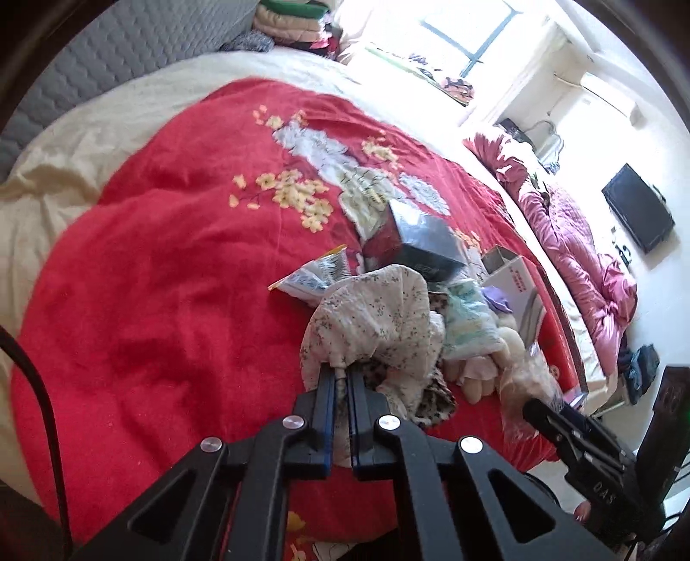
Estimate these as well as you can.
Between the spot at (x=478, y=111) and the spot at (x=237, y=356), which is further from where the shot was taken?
spot at (x=478, y=111)
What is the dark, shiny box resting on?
The dark, shiny box is resting on the red flowered bedding.
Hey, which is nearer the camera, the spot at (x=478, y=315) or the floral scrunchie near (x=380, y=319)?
floral scrunchie near (x=380, y=319)
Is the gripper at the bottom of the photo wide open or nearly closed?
Nearly closed, pinching fabric
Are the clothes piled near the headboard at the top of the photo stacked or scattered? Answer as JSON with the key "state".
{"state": "stacked"}
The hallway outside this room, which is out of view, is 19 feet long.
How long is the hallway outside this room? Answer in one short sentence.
The hallway is 19 feet long.
